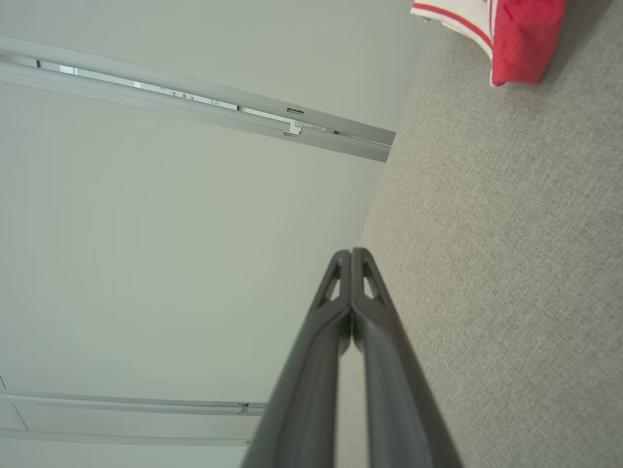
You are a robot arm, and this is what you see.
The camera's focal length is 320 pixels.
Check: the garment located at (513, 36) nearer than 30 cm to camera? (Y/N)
Y
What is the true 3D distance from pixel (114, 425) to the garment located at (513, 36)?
Just about 147.9 cm.
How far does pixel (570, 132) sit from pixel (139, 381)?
The distance is about 126.1 cm.
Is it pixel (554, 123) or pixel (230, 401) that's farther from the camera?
That would be pixel (230, 401).
